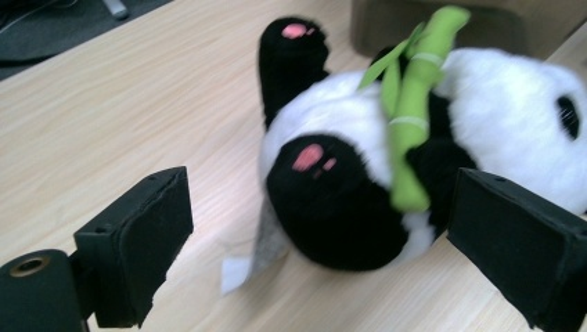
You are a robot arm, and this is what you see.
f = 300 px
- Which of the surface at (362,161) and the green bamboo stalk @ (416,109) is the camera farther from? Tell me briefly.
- Farther: the green bamboo stalk @ (416,109)
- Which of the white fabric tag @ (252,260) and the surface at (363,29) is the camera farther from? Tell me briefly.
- Farther: the surface at (363,29)
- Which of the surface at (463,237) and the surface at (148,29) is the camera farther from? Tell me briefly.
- Farther: the surface at (148,29)
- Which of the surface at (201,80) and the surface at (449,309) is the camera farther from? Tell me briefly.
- Farther: the surface at (201,80)
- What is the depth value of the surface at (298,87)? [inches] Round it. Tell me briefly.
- Roughly 8 inches from the viewpoint.
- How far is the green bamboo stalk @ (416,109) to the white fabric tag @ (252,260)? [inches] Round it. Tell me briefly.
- I get 6 inches.
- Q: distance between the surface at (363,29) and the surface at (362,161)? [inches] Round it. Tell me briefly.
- Around 9 inches.
